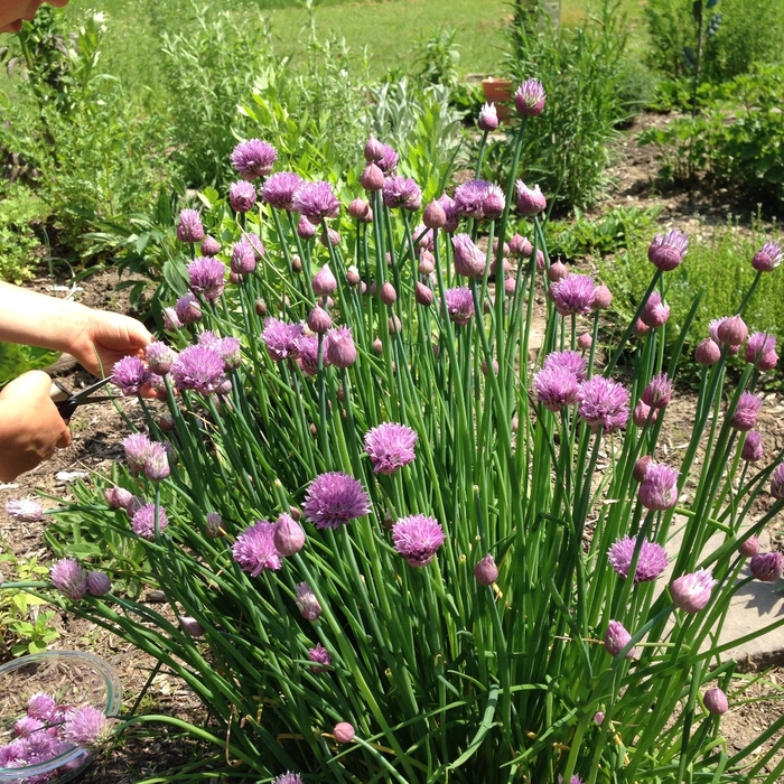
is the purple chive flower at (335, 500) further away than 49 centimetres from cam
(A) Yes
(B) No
A

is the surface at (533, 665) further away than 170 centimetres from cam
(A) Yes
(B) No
B

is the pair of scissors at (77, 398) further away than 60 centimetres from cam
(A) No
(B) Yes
B

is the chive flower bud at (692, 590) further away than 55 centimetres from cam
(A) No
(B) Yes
B

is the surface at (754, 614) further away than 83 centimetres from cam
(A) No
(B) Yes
B

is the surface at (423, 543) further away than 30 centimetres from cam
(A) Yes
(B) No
A

